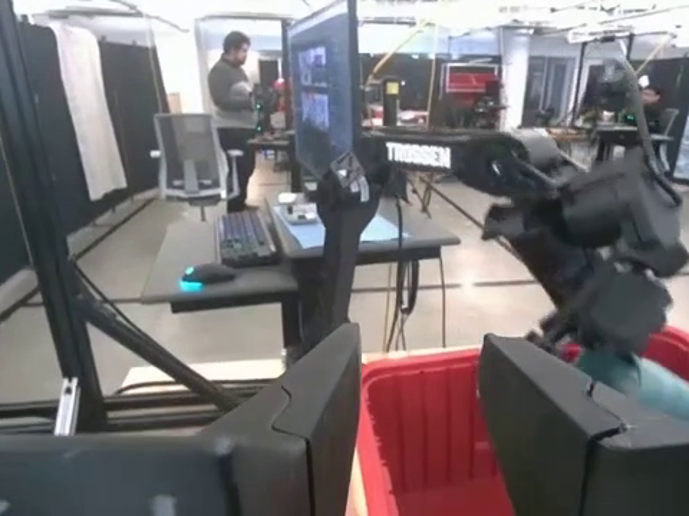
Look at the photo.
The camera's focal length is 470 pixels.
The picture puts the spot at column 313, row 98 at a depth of 1.2 m.
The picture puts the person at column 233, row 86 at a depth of 3.7 m.
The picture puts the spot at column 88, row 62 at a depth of 4.2 m.
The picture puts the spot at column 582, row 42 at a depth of 5.2 m.
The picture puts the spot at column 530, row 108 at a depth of 5.5 m.
